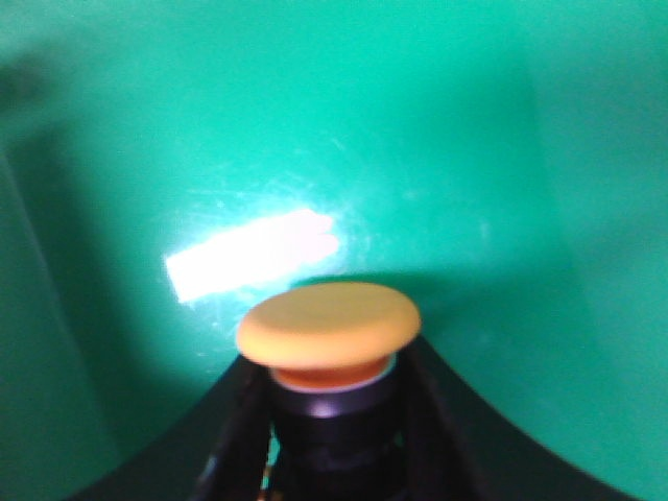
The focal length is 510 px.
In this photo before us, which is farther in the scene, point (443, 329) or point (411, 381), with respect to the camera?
point (443, 329)

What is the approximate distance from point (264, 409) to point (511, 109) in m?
0.090

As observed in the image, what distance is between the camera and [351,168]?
12.9 cm

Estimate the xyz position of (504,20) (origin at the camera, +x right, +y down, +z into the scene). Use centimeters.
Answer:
(4.2, -5.2, 12.4)

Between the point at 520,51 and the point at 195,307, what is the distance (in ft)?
0.337

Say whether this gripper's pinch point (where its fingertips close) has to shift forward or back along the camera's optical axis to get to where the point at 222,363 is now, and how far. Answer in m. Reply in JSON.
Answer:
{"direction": "forward", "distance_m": 0.018}

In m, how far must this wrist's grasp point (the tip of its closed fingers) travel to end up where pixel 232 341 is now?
0.034

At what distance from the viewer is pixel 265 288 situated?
13.3 cm

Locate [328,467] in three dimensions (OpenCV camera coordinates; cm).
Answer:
(0.0, 4.3, 9.8)

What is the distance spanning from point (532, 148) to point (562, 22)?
0.099ft

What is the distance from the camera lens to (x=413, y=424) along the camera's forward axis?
0.338ft

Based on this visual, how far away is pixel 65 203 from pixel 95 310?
29 mm

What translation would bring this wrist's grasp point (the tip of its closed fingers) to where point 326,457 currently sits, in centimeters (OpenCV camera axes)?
(-0.4, 1.0, -1.9)

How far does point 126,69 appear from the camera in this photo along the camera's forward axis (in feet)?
0.430

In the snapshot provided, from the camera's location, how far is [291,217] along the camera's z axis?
0.430 feet

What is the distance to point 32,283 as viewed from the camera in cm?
12.9

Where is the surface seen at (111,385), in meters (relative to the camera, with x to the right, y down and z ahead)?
(-0.058, 0.039, 0.136)

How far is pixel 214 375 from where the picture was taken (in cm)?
13.5

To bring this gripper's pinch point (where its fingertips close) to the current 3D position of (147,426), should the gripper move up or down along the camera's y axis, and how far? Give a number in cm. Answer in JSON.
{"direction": "down", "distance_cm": 1.8}

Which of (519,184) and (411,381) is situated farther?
(519,184)

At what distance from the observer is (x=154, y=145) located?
132mm

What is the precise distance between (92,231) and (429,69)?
0.312ft

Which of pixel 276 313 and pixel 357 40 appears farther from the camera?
pixel 357 40

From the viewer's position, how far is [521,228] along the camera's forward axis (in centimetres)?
12.7

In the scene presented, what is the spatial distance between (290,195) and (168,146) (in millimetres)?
34
